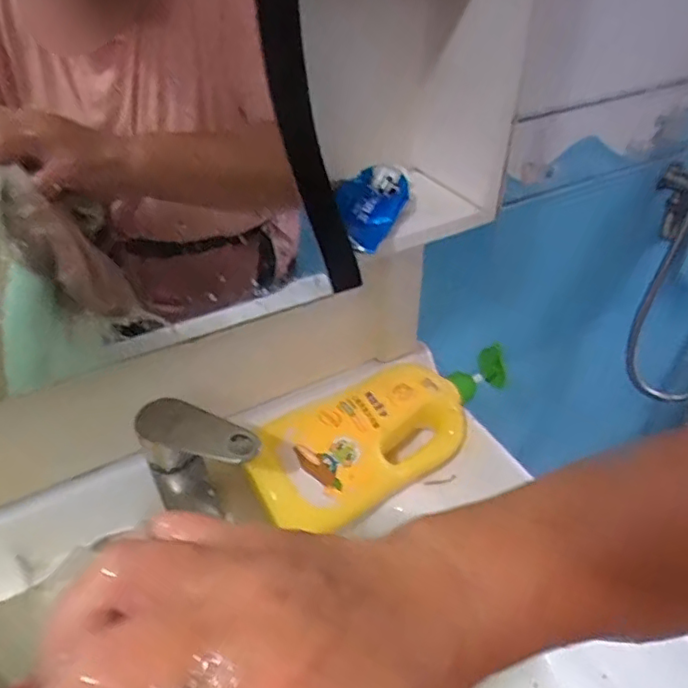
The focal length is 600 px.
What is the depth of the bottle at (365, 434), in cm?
58.0
